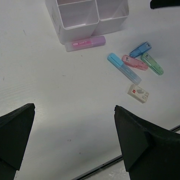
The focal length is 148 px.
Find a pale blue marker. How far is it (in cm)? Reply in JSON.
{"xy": [123, 68], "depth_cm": 41.3}
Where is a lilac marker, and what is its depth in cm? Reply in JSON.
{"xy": [85, 43], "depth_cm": 39.8}
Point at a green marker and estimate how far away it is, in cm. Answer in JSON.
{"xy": [152, 63], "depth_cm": 44.1}
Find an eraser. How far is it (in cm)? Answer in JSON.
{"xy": [138, 93], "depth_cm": 40.4}
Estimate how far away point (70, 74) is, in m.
0.385
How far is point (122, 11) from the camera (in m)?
0.406
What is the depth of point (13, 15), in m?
0.382
